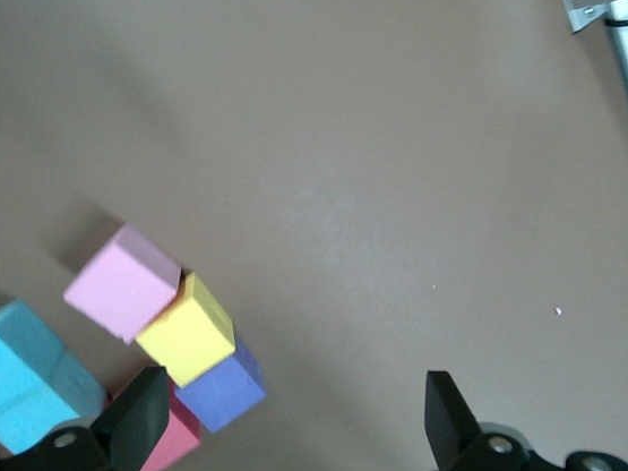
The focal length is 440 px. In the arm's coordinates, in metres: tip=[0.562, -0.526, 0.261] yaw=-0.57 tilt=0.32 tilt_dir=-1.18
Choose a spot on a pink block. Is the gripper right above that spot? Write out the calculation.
Pink block: pixel (129, 281)
Spot straight below the gripper: (237, 220)
Gap right in the picture ≈ -0.089 m
Gap up in the picture ≈ -0.025 m
Picture right, in the arm's axes = (cos(yaw), sin(yaw)) = (cos(-0.57), sin(-0.57)) = (0.842, -0.540)
Picture up, in the arm's axes = (-sin(yaw), cos(yaw)) = (0.540, 0.842)
Move = gap right × picture right + gap up × picture up = -0.089 × (0.842, -0.540) + (-0.025) × (0.540, 0.842) = (-0.088, 0.027) m
Goal = tip + move = (0.562, -0.526) + (-0.088, 0.027) = (0.474, -0.499) m
Length of the move = √((-0.088)² + 0.027²) = 0.092 m
Lined up (within 0.02 m)? 0.092 ≥ 0.02, so no
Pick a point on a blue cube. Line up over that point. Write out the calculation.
Blue cube: pixel (10, 352)
Spot straight below the gripper: (237, 220)
Gap right in the picture ≈ -0.183 m
Gap up in the picture ≈ -0.076 m
Picture right, in the arm's axes = (cos(yaw), sin(yaw)) = (cos(-0.57), sin(-0.57)) = (0.842, -0.540)
Picture up, in the arm's axes = (-sin(yaw), cos(yaw)) = (0.540, 0.842)
Move = gap right × picture right + gap up × picture up = -0.183 × (0.842, -0.540) + (-0.076) × (0.540, 0.842) = (-0.195, 0.035) m
Goal = tip + move = (0.562, -0.526) + (-0.195, 0.035) = (0.367, -0.491) m
Length of the move = √((-0.195)² + 0.035²) = 0.198 m
Lined up already (within 0.02 m)? 0.198 ≥ 0.02, so no
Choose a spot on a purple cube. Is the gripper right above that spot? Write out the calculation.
Purple cube: pixel (222, 394)
Spot straight below the gripper: (237, 220)
Gap right in the picture ≈ -0.029 m
Gap up in the picture ≈ -0.148 m
Picture right, in the arm's axes = (cos(yaw), sin(yaw)) = (cos(-0.57), sin(-0.57)) = (0.842, -0.540)
Picture up, in the arm's axes = (-sin(yaw), cos(yaw)) = (0.540, 0.842)
Move = gap right × picture right + gap up × picture up = -0.029 × (0.842, -0.540) + (-0.148) × (0.540, 0.842) = (-0.104, -0.109) m
Goal = tip + move = (0.562, -0.526) + (-0.104, -0.109) = (0.458, -0.635) m
Length of the move = √((-0.104)² + (-0.109)²) = 0.151 m
Lined up (within 0.02 m)? 0.151 ≥ 0.02, so no
